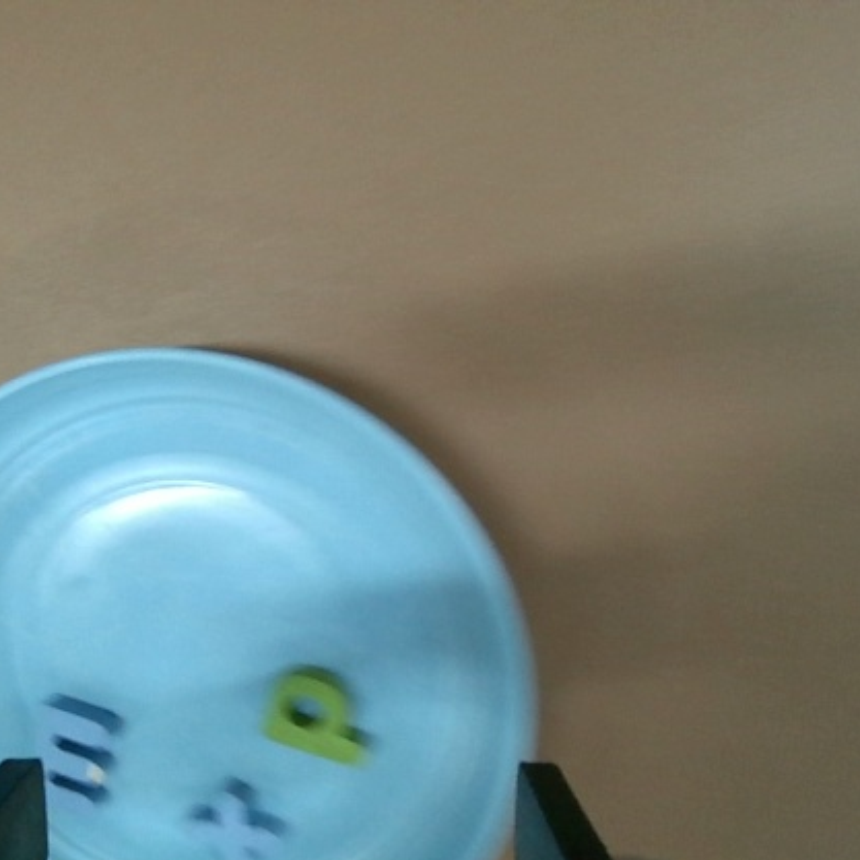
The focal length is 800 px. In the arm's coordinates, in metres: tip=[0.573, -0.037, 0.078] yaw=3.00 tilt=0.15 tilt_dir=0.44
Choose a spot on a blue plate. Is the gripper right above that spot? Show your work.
Blue plate: pixel (180, 535)
Spot straight below the gripper: (325, 674)
Error right in the picture ≈ -0.042 m
Error up in the picture ≈ 0.040 m
Picture right, in the arm's axes = (cos(yaw), sin(yaw)) = (cos(3.00), sin(3.00)) = (-0.990, 0.141)
Picture up, in the arm's axes = (-sin(yaw), cos(yaw)) = (-0.141, -0.990)
Move = error right * picture right + error up * picture up = -0.042 * (-0.990, 0.141) + 0.040 * (-0.141, -0.990) = (0.036, -0.046) m
Goal = tip + move = (0.573, -0.037) + (0.036, -0.046) = (0.609, -0.083) m
Length of the move = sqrt(0.036^2 + (-0.046)^2) = 0.058 m
Lined up (within 0.02 m)? 0.058 >= 0.02, so no
